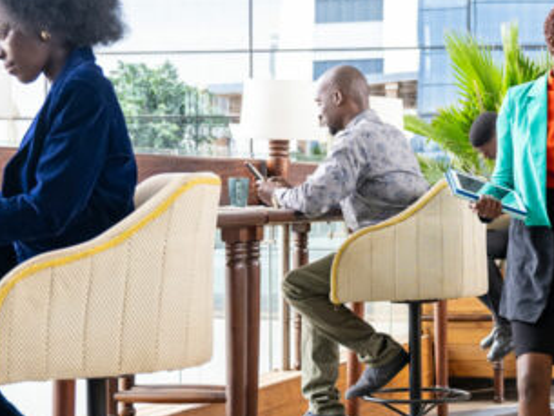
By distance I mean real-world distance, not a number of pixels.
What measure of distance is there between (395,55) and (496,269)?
661 centimetres

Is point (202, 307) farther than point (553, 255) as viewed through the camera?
No

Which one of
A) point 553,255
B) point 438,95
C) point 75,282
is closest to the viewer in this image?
point 75,282

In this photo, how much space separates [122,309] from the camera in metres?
2.71

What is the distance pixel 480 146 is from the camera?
6205 mm

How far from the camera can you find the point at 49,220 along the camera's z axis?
2.69 meters

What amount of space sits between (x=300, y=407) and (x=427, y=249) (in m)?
1.21

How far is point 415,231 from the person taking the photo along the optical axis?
4451mm

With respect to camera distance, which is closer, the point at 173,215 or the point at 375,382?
the point at 173,215

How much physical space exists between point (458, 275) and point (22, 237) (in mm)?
2142

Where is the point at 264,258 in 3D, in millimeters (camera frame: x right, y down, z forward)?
(-48, 203, 5538)

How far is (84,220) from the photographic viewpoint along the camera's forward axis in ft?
9.29

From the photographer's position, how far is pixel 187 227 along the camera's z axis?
2.84m

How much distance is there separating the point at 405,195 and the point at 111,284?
7.40 feet

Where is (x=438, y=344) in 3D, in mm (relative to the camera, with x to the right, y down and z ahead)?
(686, 580, 5823)

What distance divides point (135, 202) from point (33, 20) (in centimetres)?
45

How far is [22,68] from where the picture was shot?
2.97 m

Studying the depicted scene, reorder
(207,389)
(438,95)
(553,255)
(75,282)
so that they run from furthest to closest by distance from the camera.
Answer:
1. (438,95)
2. (207,389)
3. (553,255)
4. (75,282)

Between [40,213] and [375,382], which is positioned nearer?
[40,213]

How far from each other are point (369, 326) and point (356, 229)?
1.25ft

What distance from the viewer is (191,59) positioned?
13.9m

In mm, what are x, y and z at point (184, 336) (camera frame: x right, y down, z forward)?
(-185, 262, 2830)

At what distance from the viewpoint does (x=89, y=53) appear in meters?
2.96
